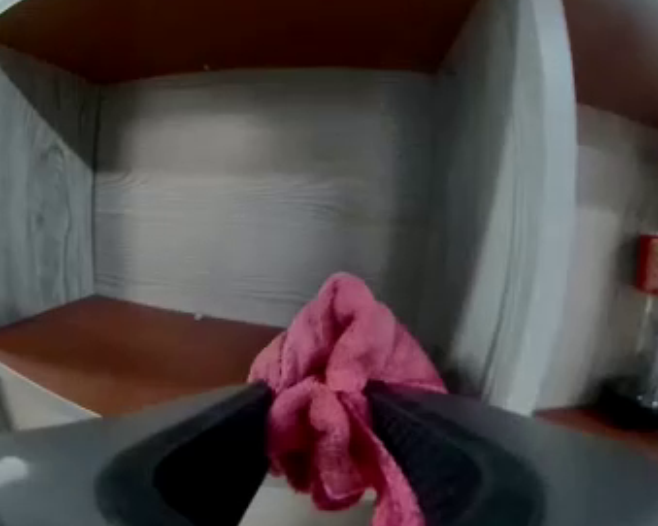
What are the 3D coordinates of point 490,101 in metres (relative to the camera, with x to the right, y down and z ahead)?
(0.070, -0.068, 0.106)

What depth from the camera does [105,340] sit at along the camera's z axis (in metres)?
0.17

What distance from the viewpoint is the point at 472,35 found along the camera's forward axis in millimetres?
113

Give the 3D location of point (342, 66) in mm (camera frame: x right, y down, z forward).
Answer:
(11, -145, 189)

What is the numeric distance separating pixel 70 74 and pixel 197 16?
0.15m

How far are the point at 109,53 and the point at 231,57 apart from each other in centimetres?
9.4

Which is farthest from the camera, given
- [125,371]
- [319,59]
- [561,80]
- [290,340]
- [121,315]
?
[121,315]

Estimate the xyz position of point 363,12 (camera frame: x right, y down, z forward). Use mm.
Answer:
(20, -131, 122)

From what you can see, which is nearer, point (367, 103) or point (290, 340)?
point (290, 340)

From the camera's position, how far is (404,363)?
0.333ft

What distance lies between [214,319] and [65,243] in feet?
0.49

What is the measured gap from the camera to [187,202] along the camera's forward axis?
219 mm

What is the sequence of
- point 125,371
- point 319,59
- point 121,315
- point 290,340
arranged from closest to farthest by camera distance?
point 290,340
point 125,371
point 319,59
point 121,315

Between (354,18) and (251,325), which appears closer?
(354,18)

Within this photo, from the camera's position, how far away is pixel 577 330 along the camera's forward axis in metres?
0.21

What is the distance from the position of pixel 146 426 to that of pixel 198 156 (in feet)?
0.67

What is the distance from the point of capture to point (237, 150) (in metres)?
0.21

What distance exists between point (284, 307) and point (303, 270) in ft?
0.11

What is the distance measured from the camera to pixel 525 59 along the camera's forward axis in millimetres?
76

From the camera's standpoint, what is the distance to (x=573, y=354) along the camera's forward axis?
0.699ft

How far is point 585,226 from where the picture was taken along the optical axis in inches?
7.62

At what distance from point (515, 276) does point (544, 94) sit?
0.06 meters

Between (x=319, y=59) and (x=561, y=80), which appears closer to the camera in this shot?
(x=561, y=80)
